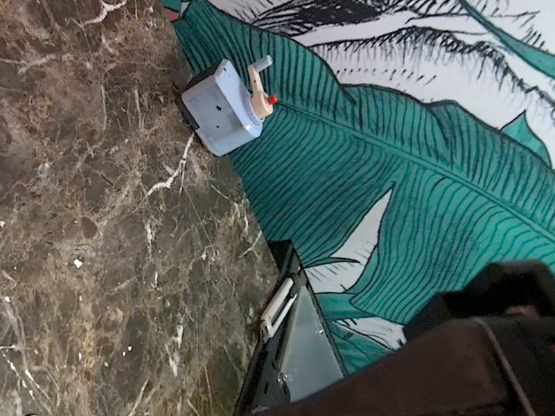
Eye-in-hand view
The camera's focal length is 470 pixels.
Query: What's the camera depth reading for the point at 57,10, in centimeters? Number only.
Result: 35.9
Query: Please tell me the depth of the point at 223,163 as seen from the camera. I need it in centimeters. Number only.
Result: 59.4
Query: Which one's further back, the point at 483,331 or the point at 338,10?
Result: point at 338,10
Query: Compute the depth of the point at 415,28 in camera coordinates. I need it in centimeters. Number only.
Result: 58.7
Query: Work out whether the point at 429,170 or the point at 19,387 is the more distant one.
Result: point at 429,170
